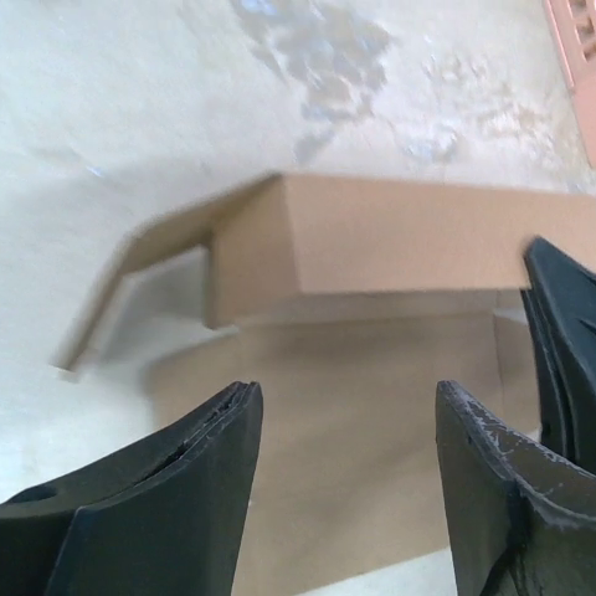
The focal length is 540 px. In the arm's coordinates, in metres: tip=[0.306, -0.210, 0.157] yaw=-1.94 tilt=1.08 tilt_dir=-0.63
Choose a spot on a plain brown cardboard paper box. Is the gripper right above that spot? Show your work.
Plain brown cardboard paper box: at (368, 267)
Going straight down, the gripper lands at: (233, 398)
Error right in the image ~ 0.022 m
Error up in the image ~ 0.047 m
Image right, in the arm's axes = (cos(yaw), sin(yaw)) = (cos(-1.94), sin(-1.94)) = (-0.361, -0.933)
Image up, in the arm's axes = (-sin(yaw), cos(yaw)) = (0.933, -0.361)
Move = error right * image right + error up * image up = 0.022 * (-0.361, -0.933) + 0.047 * (0.933, -0.361) = (0.036, -0.037) m
Target = tip + move = (0.306, -0.210) + (0.036, -0.037) = (0.342, -0.247) m
Length of the move = sqrt(0.036**2 + (-0.037)**2) = 0.052 m
Lined up (within 0.02 m)? 0.052 >= 0.02, so no
